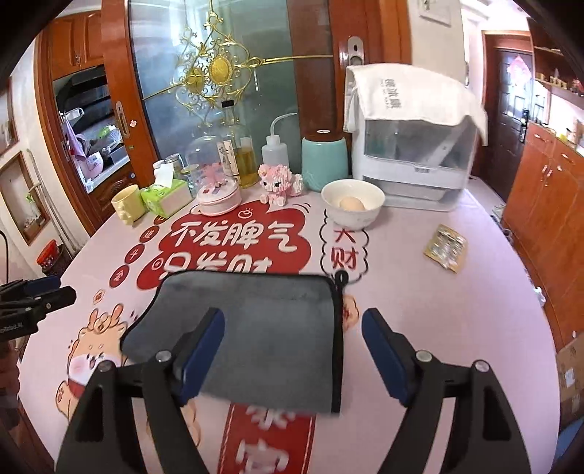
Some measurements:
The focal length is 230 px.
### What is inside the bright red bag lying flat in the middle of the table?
The flat item there is dark grey, not red.

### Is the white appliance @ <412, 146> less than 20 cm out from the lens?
No.

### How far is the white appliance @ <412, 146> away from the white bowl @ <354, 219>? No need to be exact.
Around 19 cm.

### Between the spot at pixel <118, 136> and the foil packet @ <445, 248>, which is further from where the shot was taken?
The spot at pixel <118, 136>.

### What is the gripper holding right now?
The gripper is not holding anything; its black fingers are open above the table.

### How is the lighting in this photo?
Bright and fairly even

